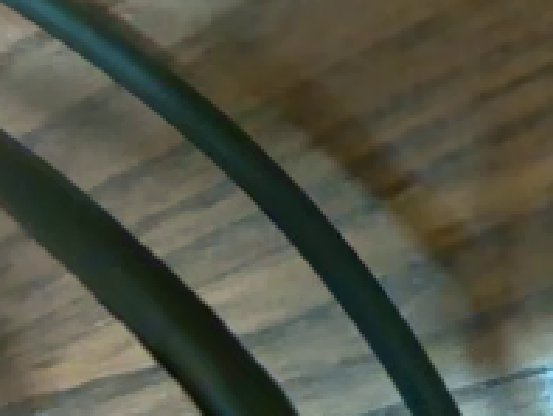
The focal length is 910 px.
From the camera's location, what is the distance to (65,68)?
9.7cm

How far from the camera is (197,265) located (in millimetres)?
102

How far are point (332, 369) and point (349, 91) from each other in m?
0.032

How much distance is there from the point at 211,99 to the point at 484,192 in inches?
1.14

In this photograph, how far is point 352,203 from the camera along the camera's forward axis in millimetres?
94

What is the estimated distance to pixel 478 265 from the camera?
93 millimetres

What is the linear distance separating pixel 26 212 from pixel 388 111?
3.8cm

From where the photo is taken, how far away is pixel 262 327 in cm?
10.2

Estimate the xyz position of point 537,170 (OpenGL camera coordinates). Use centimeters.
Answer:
(2.6, 0.4, -8.8)

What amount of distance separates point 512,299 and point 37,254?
0.168 ft

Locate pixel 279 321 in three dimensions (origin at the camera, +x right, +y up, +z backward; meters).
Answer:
(0.001, -0.012, -0.102)

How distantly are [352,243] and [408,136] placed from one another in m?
0.013

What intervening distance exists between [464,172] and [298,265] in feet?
0.067

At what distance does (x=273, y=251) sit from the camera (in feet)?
0.323

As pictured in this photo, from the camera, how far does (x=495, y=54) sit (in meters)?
0.085

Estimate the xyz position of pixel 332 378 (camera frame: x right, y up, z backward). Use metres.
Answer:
(0.007, -0.019, -0.103)

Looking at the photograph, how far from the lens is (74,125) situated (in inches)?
3.90

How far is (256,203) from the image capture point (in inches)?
3.77
